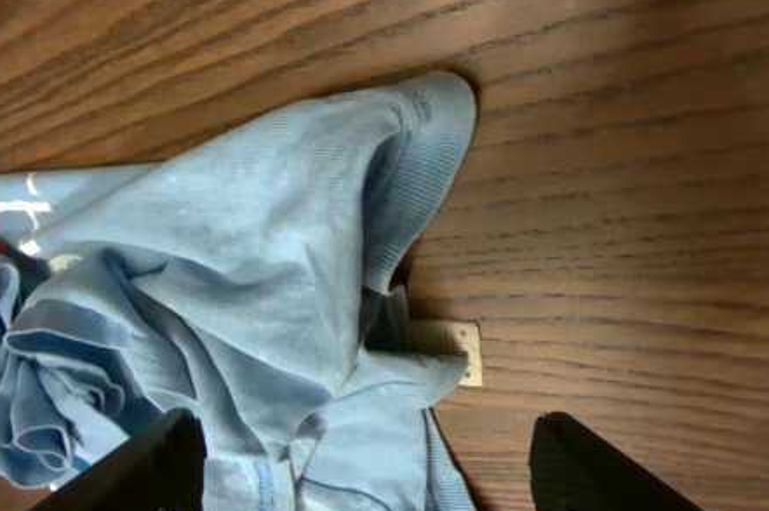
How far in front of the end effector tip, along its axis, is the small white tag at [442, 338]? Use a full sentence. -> Projected onto the approach axis, the distance from the fingertips to the small white tag at [442, 338] comes to 9.0 centimeters.
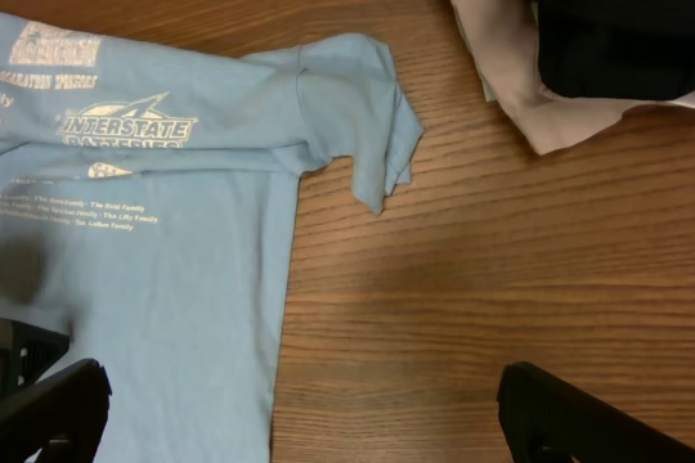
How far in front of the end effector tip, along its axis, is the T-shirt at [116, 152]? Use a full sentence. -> Projected onto the approach axis, the distance from the fingertips to the T-shirt at [116, 152] comes to 28.4 centimeters.
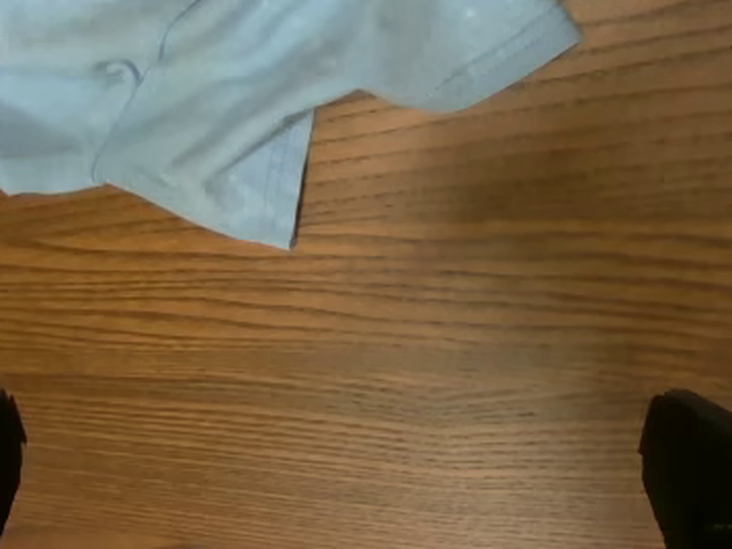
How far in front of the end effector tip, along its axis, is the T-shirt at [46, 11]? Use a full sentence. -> Projected onto the approach axis, the distance from the fingertips to the T-shirt at [46, 11] comes to 24.2 centimeters.
